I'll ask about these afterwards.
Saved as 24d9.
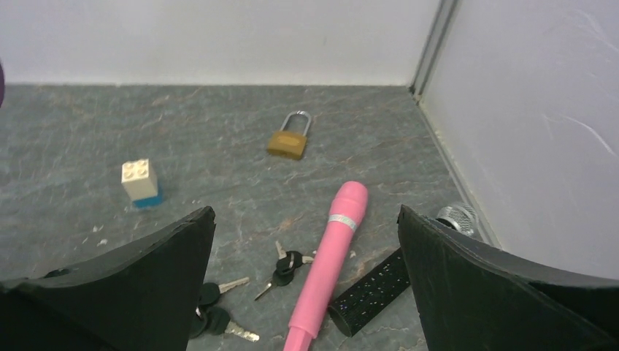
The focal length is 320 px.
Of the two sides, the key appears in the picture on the left.
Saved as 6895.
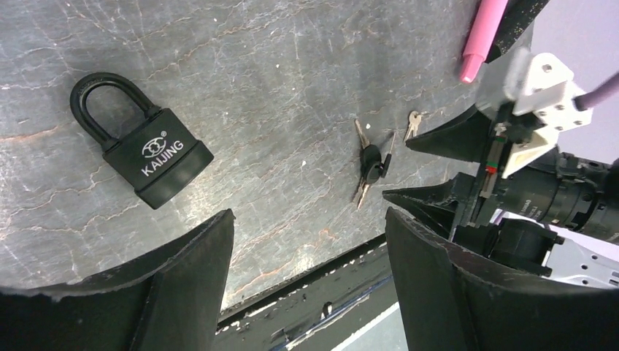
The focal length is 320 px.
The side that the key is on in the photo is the right.
